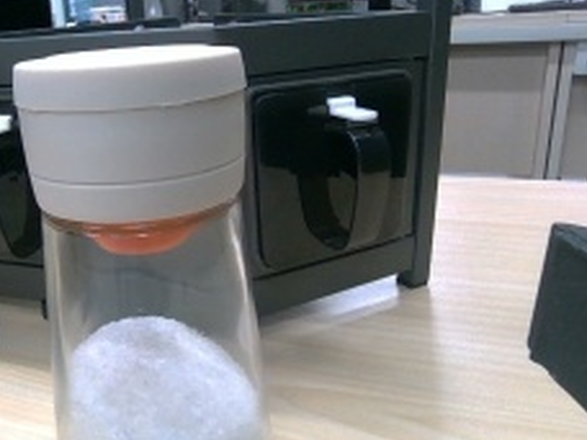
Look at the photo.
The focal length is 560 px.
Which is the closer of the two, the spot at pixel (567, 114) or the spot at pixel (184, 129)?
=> spot at pixel (184, 129)
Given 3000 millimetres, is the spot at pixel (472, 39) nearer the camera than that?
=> Yes
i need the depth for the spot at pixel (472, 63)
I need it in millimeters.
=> 1637
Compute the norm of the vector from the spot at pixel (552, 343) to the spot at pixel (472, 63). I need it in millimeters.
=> 1670
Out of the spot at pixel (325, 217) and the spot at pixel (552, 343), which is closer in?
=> spot at pixel (552, 343)
